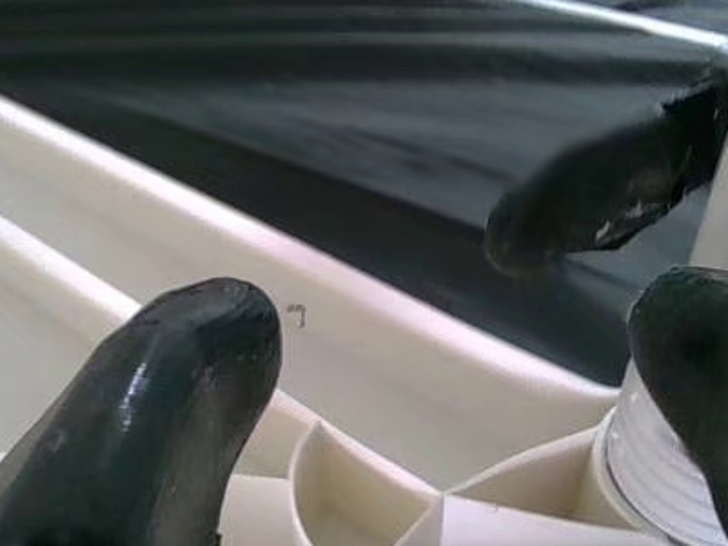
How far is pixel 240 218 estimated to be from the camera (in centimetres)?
25.8

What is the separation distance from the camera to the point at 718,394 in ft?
0.261

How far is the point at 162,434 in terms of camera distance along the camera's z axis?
0.067 metres

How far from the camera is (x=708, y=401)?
82 millimetres

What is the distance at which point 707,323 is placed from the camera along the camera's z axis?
0.270 ft
